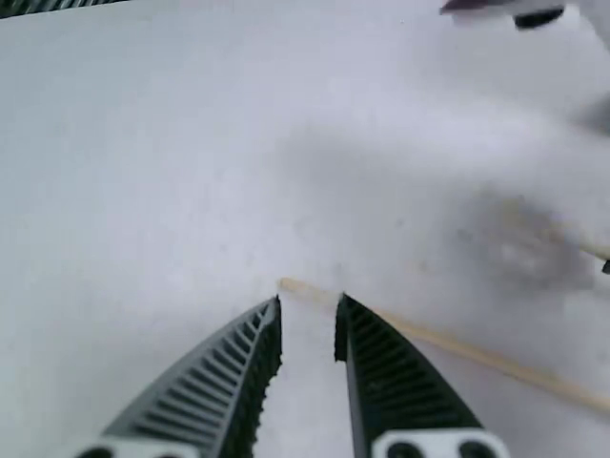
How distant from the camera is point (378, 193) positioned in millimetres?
245

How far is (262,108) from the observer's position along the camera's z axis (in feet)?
0.97

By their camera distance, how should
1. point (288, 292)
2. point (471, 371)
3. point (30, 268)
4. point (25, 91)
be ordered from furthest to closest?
point (25, 91) > point (30, 268) > point (288, 292) > point (471, 371)

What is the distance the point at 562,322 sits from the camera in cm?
19.4

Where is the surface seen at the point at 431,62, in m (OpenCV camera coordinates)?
(0.086, -0.114, 0.294)

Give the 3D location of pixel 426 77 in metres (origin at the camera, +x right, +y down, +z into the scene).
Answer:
(0.081, -0.101, 0.287)

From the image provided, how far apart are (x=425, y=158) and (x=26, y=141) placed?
11.10 inches

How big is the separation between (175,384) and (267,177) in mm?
180

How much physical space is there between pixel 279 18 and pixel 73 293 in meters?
0.26

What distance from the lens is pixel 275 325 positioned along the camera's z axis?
0.12 metres

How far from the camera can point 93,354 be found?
0.22 metres

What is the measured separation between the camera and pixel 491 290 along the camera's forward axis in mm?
206

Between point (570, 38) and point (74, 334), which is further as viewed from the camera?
point (570, 38)

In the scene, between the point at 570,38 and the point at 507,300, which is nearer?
the point at 507,300

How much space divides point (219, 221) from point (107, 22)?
25.6cm

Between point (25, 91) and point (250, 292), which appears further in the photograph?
point (25, 91)

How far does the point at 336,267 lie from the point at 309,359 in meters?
0.05

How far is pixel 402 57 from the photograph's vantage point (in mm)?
301

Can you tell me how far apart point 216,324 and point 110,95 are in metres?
0.21

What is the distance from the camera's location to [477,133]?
25.6 cm

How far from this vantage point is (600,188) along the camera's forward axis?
0.23 m

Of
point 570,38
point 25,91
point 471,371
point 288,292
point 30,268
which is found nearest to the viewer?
point 471,371

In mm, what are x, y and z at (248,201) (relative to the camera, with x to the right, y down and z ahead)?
(-34, -17, 256)
